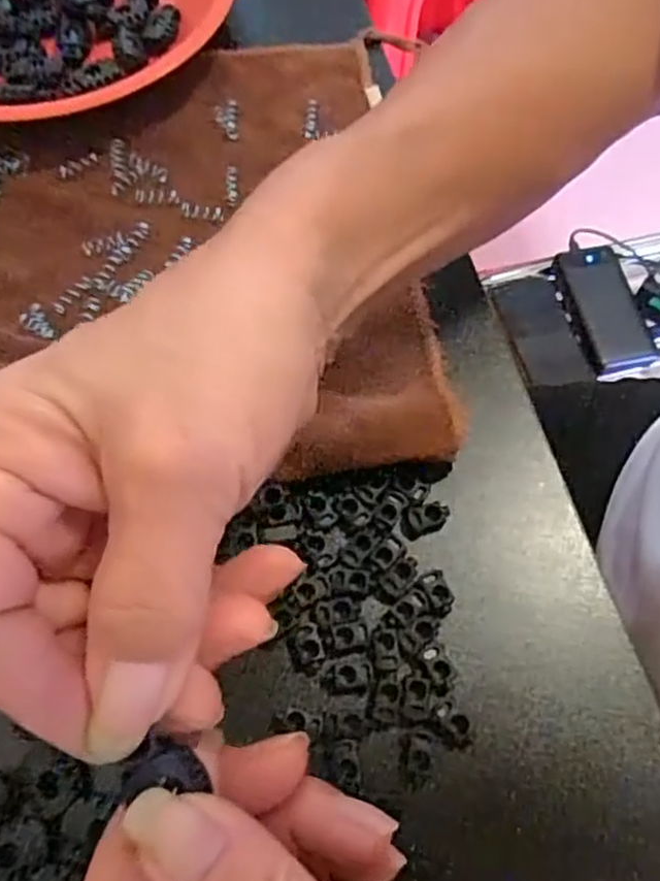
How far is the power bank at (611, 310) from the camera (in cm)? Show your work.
Opposite edges: (576, 249), (628, 371)
Actual span ~ 15.3 cm
Span in the image = sqrt((628 - 576)**2 + (371 - 249)**2) = 133 px
Focal length ~ 720 px
Depth = focal length * actual span / span in the image = 720 * 15.3 / 133 = 82.8 cm
